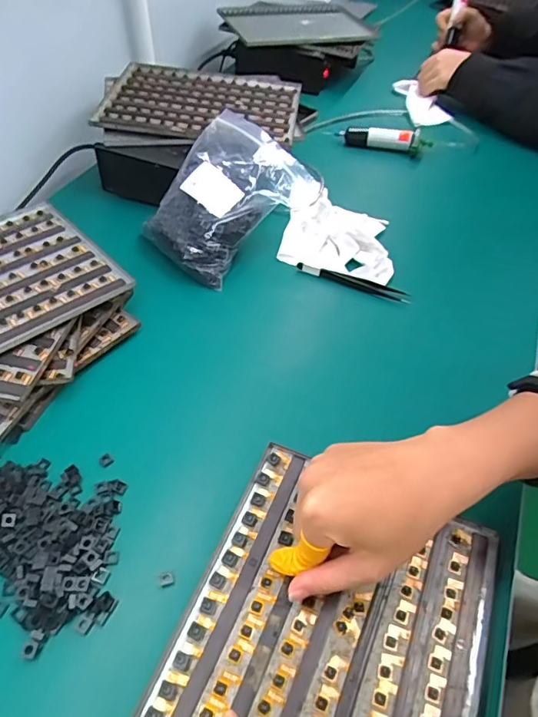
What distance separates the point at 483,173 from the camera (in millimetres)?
763

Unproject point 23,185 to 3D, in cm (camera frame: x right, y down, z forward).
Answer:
(-53.1, -37.5, 105.5)

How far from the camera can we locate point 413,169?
751 millimetres

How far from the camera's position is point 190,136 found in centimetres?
59.6

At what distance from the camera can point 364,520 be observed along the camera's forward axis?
0.904 ft

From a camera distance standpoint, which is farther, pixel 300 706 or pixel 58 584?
pixel 58 584

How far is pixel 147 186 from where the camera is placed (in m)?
0.595

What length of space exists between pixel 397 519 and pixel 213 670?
14.5cm

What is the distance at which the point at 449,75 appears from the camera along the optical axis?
79.7 cm

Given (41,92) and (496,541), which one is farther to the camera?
(41,92)

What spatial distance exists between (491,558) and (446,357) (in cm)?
76.5

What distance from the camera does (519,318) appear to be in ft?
3.318

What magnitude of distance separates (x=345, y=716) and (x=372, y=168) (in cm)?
70.8

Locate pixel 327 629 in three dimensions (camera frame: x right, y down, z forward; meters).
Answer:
(0.037, 0.172, 0.311)

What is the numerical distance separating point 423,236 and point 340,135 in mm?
247

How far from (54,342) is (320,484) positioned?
0.266 meters

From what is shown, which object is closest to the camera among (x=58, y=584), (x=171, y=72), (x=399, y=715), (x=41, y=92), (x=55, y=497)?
(x=399, y=715)

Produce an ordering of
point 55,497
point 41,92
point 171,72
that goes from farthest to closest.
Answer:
point 41,92
point 171,72
point 55,497

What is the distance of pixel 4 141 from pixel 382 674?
3.694 ft

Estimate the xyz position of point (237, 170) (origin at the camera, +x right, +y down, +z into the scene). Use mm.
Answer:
(-34, -200, 518)

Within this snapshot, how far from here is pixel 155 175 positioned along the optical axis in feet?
1.903

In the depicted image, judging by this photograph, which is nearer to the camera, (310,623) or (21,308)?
(310,623)

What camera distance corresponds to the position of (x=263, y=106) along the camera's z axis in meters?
0.662
